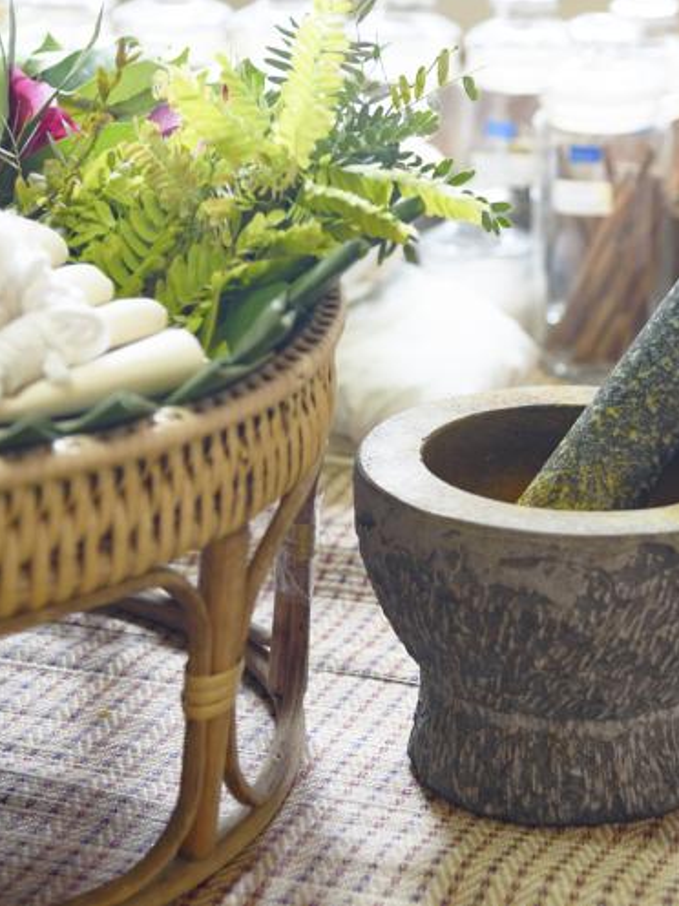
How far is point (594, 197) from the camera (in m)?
2.25
